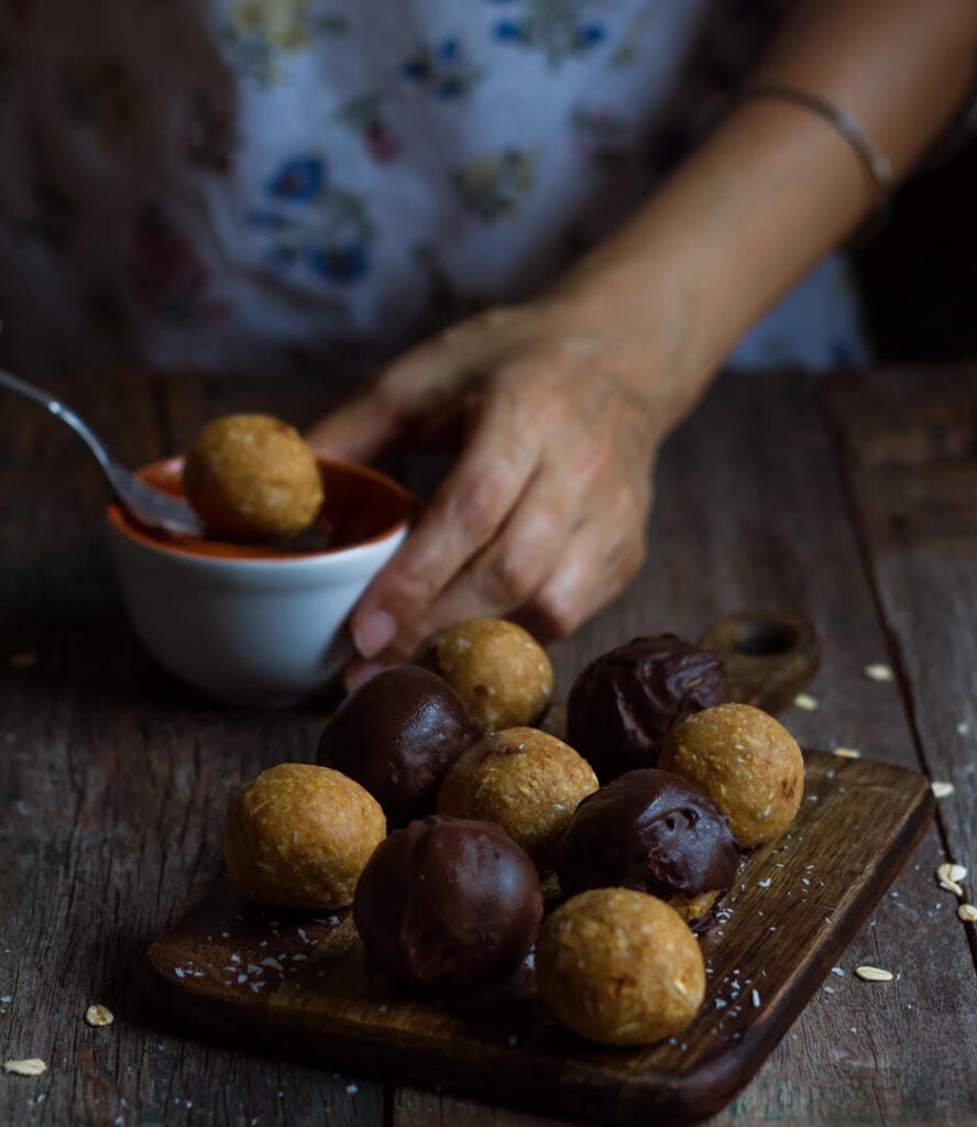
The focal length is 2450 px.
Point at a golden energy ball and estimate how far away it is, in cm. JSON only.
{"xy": [619, 967], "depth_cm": 53.1}
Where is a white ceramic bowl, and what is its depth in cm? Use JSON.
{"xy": [258, 590], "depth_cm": 66.4}
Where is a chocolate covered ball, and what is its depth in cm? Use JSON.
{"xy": [448, 905], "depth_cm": 54.5}
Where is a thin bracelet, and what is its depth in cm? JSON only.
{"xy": [842, 127], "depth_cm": 84.6}
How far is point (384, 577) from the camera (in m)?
0.679
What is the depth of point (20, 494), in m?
0.823
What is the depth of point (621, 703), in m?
0.624
